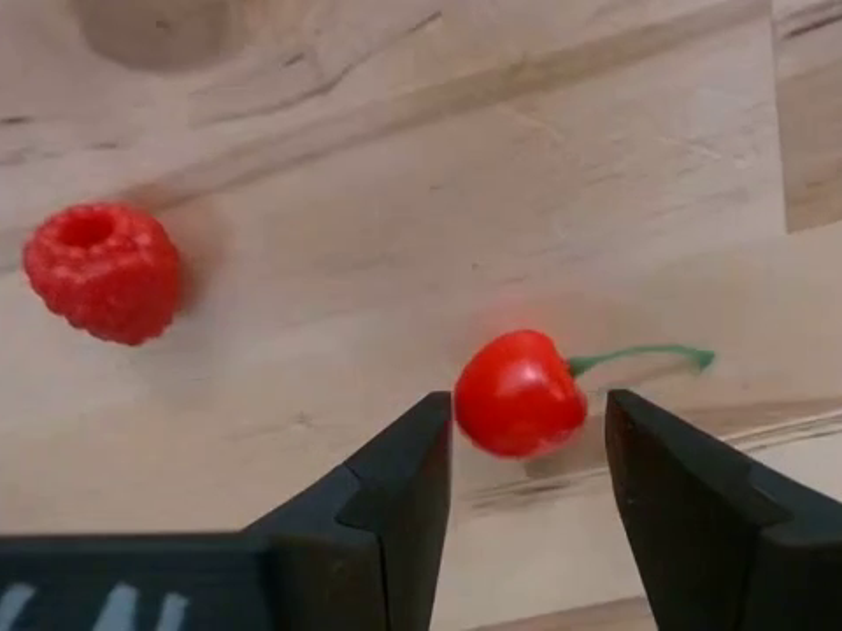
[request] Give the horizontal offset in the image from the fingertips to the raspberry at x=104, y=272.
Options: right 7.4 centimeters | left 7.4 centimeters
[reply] left 7.4 centimeters
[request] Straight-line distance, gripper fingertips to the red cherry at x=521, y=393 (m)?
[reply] 0.005 meters
